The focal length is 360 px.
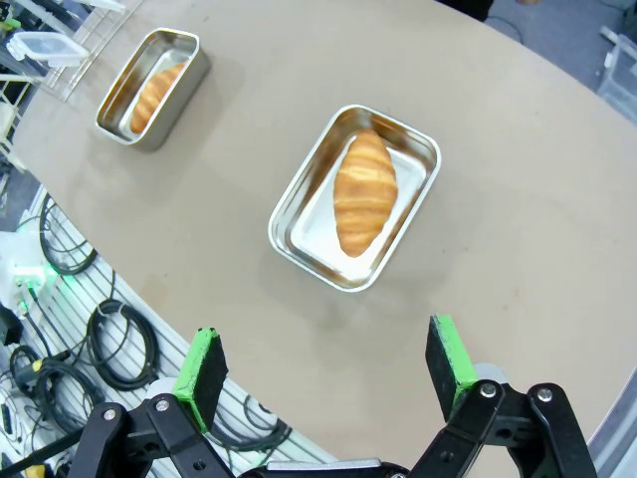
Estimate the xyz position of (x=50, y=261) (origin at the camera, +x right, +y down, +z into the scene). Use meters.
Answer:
(-0.608, 0.034, 0.658)

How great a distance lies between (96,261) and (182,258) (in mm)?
351

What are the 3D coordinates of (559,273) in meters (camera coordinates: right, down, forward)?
(0.290, 0.032, 0.367)

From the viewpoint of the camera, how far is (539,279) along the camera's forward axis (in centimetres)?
37.2

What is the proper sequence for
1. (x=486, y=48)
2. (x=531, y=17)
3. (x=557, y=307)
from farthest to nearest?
(x=531, y=17) → (x=486, y=48) → (x=557, y=307)

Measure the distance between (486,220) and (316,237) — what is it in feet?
0.666

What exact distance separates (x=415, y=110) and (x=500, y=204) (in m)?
0.156

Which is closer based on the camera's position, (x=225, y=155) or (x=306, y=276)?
(x=306, y=276)

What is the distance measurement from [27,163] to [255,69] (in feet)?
1.741

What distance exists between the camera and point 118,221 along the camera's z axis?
489mm

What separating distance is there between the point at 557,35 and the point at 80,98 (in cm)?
197.5

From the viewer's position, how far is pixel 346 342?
1.341 feet

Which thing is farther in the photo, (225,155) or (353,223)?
(225,155)

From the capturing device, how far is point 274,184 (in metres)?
0.444

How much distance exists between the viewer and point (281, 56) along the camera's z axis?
464mm

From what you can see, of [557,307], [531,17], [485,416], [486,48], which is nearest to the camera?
[485,416]

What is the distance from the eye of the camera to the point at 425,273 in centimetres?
40.0

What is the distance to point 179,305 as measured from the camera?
0.454 meters

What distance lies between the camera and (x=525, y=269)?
377 mm

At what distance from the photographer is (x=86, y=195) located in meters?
0.510

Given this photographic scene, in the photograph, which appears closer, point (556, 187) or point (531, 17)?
point (556, 187)

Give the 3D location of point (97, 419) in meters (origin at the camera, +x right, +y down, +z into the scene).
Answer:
(-0.063, 0.049, 0.081)

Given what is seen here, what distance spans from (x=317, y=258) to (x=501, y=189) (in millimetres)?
237
